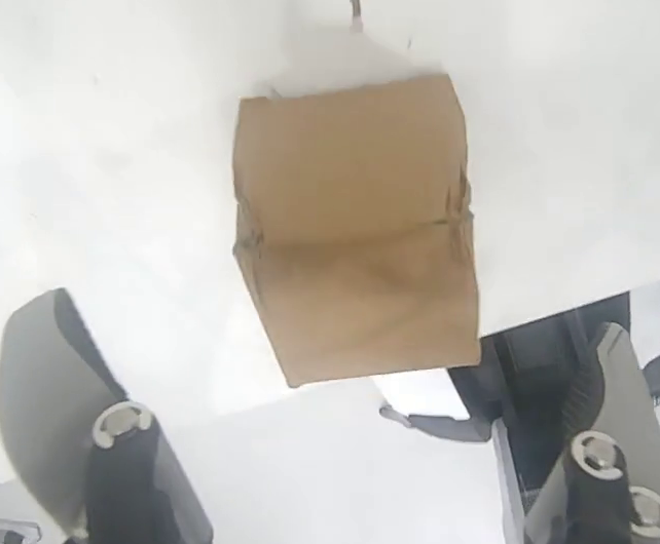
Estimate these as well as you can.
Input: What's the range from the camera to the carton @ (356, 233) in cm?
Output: 14.7
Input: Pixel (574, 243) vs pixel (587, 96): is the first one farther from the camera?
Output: yes
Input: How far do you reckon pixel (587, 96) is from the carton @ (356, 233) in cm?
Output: 13.0
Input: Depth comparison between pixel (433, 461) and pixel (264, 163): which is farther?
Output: pixel (433, 461)
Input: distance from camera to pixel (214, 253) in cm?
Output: 25.5
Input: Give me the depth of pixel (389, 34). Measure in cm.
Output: 18.7
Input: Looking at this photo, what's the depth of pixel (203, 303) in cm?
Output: 27.9
